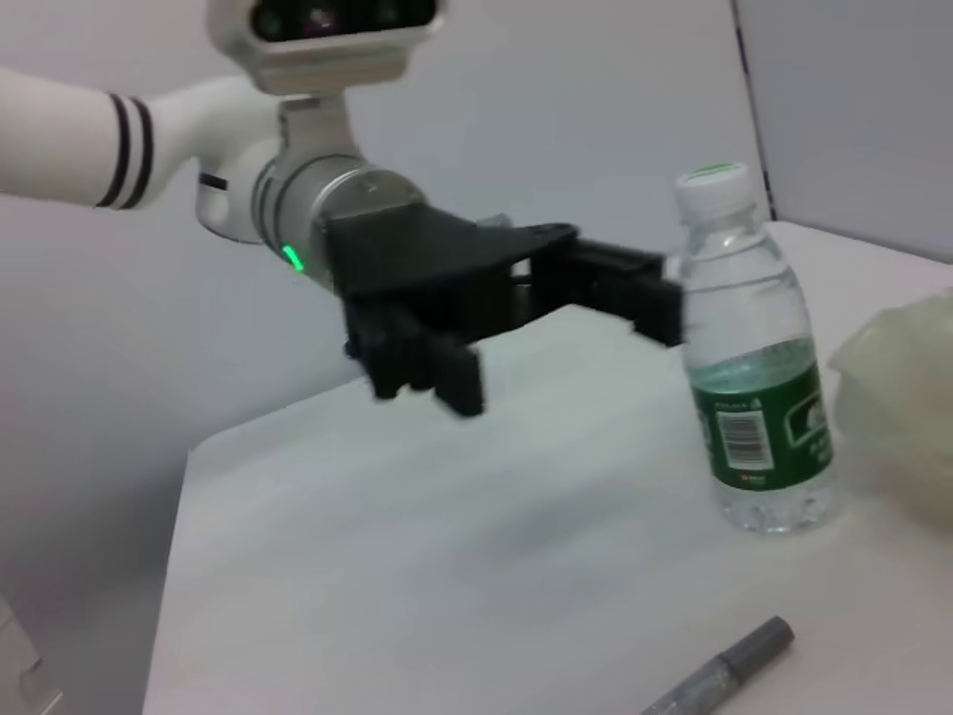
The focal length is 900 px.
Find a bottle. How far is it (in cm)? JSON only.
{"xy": [752, 374], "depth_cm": 40.9}
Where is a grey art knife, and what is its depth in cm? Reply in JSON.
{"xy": [722, 671], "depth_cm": 35.7}
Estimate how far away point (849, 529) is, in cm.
43.2
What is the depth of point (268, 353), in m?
0.833
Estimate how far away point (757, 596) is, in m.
0.409
